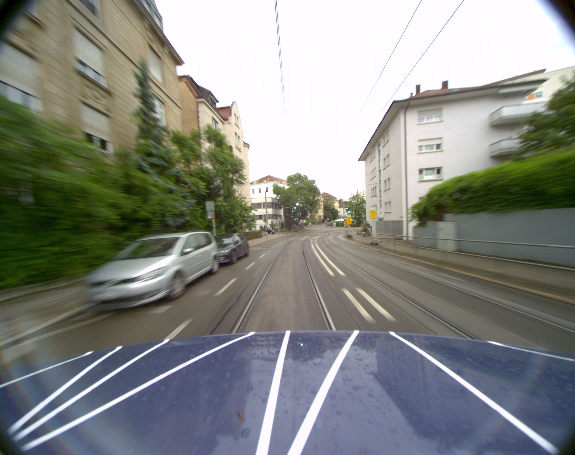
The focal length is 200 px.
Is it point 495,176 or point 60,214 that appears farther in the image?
point 495,176

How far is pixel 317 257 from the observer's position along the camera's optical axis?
11.2 metres

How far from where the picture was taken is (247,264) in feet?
32.6

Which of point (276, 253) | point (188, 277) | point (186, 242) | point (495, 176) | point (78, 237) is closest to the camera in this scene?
point (188, 277)

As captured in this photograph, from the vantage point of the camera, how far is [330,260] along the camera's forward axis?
33.1 ft

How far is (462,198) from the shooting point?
9319mm

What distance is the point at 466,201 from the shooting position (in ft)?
29.6

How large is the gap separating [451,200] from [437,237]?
215cm

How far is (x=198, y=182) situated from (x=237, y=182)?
3815 millimetres

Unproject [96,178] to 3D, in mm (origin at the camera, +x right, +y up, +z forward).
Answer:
(-6583, 1735, 6904)

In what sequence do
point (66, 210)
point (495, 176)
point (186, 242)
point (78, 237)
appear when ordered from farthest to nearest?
point (495, 176) → point (78, 237) → point (66, 210) → point (186, 242)

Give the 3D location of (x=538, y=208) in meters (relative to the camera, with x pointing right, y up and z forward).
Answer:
(8.01, 0.67, 6.48)

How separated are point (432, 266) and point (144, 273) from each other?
945 cm

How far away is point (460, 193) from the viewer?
9.23 m

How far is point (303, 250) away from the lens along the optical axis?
49.1 ft

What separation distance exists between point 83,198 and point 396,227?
22.5 m

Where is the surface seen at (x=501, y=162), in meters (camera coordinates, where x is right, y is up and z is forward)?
(19.77, 6.20, 18.77)

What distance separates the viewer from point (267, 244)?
67.0 ft

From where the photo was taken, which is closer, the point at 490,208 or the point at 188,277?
the point at 188,277

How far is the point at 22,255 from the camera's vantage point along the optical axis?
5.42 meters

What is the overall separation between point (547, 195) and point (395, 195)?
16993 mm

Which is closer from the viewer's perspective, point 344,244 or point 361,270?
point 361,270

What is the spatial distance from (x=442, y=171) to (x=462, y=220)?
13.6 meters
